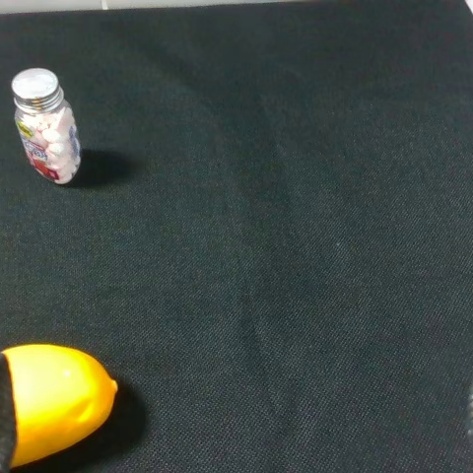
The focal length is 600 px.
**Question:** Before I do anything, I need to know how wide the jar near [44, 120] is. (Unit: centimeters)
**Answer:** About 4.1 centimeters.

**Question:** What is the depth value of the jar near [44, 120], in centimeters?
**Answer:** About 42.5 centimeters.

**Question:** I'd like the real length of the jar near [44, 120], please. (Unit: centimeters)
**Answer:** About 8.7 centimeters.

